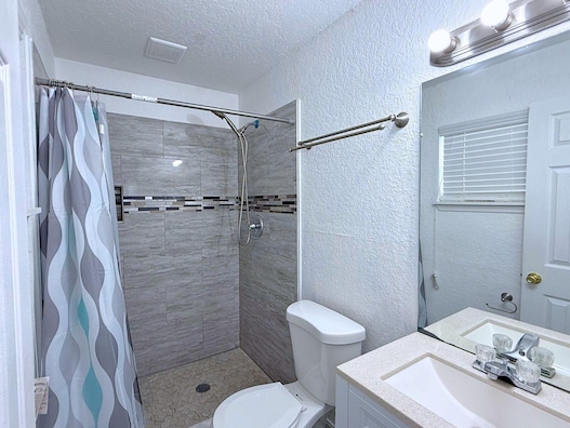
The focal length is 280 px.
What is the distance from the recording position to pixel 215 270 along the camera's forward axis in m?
2.44

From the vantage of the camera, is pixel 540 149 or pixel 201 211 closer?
pixel 540 149

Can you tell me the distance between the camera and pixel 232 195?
8.19 ft

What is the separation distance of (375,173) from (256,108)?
1.27 m

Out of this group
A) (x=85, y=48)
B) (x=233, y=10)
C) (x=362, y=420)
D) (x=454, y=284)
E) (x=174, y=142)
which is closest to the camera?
(x=362, y=420)

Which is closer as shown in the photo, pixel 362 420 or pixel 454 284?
pixel 362 420

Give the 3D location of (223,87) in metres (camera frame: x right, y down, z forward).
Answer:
(-0.53, -1.08, 2.32)

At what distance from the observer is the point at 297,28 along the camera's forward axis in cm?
156

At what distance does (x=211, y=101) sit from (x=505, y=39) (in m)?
2.02

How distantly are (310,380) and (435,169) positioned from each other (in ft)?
3.84

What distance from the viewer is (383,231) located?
1.32m

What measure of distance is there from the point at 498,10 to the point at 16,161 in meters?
1.38

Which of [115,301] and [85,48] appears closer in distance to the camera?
[115,301]

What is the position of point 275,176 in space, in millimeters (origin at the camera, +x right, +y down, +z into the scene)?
(-78, -272, 2005)

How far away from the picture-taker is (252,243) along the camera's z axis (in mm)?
2340

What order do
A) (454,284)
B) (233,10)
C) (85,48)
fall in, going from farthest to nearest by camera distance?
(85,48)
(233,10)
(454,284)

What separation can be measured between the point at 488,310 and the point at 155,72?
2.43 m

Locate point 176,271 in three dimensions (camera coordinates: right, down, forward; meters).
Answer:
(-0.91, 0.48, 2.24)

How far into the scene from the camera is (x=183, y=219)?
2.26m

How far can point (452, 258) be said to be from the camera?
1142mm

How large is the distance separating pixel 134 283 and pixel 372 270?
1752mm

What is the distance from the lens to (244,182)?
228 cm

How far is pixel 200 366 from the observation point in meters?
2.29
